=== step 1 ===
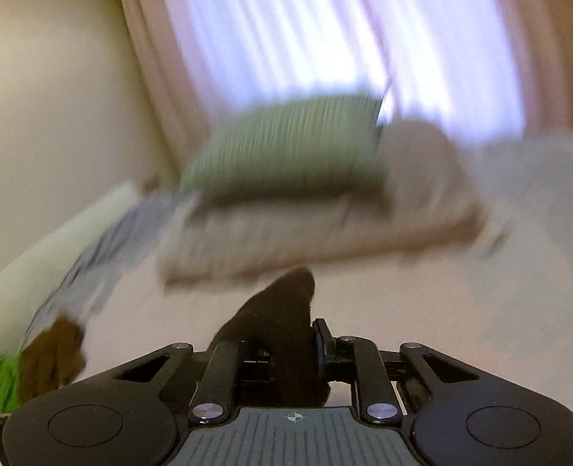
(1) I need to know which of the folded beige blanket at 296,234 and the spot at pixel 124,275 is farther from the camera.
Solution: spot at pixel 124,275
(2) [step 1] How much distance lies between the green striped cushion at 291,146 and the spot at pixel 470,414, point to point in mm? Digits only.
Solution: 486
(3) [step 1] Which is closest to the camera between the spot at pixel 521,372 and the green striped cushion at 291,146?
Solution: spot at pixel 521,372
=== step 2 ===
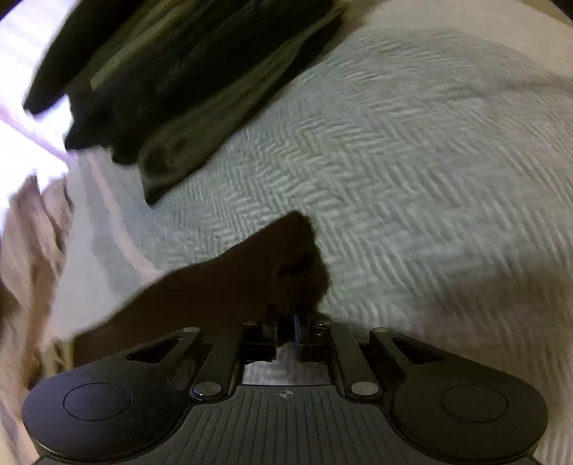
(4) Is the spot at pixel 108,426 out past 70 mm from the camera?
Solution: No.
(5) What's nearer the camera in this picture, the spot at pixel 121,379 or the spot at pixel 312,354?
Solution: spot at pixel 121,379
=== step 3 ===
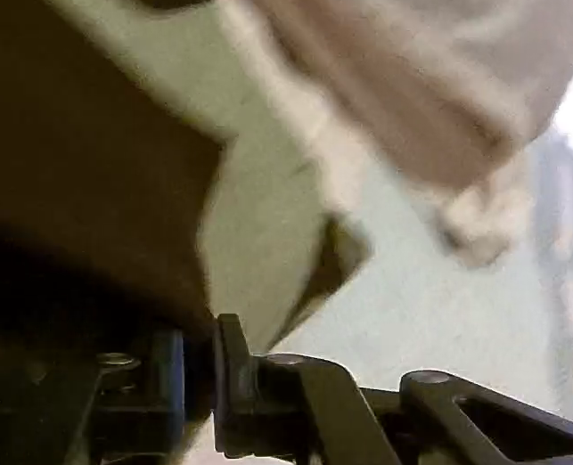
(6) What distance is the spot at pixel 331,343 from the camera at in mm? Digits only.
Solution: 272
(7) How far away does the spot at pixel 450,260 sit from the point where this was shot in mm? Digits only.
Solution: 422
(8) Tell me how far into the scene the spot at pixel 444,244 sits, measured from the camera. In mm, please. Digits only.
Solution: 426
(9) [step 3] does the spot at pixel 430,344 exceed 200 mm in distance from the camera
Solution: Yes.
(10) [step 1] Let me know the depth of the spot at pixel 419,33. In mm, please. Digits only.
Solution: 1080
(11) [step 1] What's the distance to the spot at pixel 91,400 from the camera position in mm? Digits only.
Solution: 50
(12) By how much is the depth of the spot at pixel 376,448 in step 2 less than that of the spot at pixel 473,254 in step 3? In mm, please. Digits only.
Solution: 402
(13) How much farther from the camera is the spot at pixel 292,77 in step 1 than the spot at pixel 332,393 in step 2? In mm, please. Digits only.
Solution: 1284
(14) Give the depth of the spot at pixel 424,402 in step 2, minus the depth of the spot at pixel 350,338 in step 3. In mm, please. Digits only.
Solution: -238
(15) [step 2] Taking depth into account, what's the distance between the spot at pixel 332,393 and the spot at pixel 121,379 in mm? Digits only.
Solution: 54
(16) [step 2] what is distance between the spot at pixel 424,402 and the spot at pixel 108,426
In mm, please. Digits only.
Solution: 70
